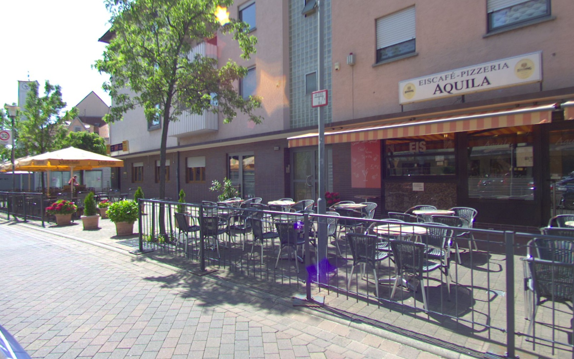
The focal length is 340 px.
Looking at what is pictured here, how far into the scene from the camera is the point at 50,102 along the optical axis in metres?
19.9

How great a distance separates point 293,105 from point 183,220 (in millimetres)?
6063

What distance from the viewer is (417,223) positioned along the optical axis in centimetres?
923

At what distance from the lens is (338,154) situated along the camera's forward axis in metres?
11.0

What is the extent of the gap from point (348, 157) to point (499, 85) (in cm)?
445

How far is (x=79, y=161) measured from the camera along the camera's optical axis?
13198 millimetres

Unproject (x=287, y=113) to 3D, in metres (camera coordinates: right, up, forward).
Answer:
(0.03, 2.46, 12.92)

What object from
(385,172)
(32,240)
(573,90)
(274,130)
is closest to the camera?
(573,90)

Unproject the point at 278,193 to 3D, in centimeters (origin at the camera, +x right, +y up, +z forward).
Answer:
(-34, -52, 1300)

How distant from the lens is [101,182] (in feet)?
116

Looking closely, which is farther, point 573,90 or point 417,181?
point 417,181

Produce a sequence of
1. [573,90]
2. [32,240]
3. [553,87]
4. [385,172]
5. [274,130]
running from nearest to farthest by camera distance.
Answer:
[573,90]
[553,87]
[32,240]
[385,172]
[274,130]

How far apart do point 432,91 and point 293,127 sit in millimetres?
4487

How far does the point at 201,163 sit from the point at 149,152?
4804 millimetres

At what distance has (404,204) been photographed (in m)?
9.61

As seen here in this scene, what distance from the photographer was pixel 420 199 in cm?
931

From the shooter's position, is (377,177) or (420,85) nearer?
(420,85)

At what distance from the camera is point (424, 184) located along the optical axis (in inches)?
362

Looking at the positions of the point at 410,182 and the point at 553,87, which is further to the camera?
the point at 410,182

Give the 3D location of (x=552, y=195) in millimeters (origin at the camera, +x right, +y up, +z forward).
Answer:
(5741, -326, 7633)

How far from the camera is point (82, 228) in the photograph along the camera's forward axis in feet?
31.2

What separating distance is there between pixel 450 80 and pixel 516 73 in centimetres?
128

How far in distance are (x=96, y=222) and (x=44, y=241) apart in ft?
5.68
